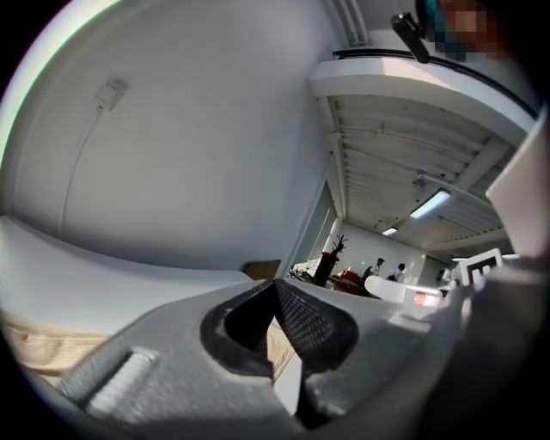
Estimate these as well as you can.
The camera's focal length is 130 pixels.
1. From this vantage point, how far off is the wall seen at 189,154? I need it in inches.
18.1 in
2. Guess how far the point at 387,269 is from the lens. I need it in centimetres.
390.3 cm
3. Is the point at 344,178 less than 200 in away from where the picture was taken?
yes
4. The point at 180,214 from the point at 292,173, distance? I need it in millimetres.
947 mm
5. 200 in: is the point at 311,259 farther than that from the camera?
no
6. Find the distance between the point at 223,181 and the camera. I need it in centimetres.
63.4 cm
